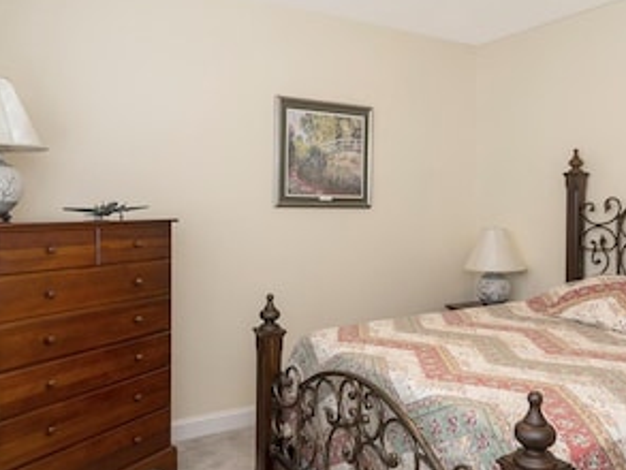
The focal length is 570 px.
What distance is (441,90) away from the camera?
4.11 meters

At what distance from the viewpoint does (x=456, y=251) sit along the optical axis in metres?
4.26

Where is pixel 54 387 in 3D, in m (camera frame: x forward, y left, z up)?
(2.39, 1.00, -0.60)

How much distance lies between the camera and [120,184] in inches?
125

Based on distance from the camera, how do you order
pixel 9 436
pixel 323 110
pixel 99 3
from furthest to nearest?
pixel 323 110, pixel 99 3, pixel 9 436

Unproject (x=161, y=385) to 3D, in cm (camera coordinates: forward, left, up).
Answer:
(283, 71, -72)

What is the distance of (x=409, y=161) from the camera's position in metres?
4.02

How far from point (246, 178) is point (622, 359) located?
2.29 m

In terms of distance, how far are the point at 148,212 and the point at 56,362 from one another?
108cm

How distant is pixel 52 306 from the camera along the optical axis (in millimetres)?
2363

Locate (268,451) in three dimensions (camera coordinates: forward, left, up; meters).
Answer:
(2.50, 0.18, -0.93)

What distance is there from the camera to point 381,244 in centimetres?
396

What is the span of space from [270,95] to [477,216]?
1.84 meters

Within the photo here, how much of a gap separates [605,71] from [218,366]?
2.93 metres

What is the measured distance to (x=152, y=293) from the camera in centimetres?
274

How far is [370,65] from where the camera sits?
383 cm

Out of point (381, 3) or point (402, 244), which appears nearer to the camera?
point (381, 3)

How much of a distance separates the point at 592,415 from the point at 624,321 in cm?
118

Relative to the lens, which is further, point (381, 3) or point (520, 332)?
point (381, 3)

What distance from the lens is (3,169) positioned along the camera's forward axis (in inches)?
92.8

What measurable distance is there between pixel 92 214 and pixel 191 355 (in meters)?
1.02

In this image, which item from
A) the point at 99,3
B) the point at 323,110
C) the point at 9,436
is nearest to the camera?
the point at 9,436

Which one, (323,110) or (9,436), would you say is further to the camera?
(323,110)
